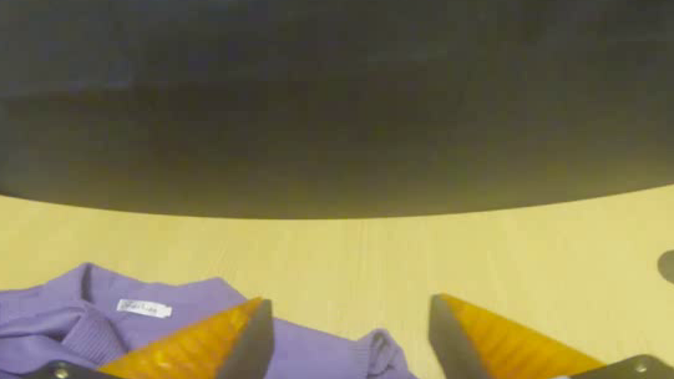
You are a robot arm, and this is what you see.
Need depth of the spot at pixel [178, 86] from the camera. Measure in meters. 0.350
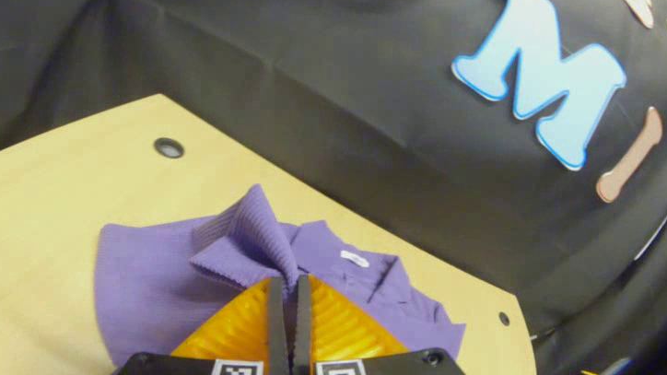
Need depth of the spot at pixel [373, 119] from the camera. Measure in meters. 0.576
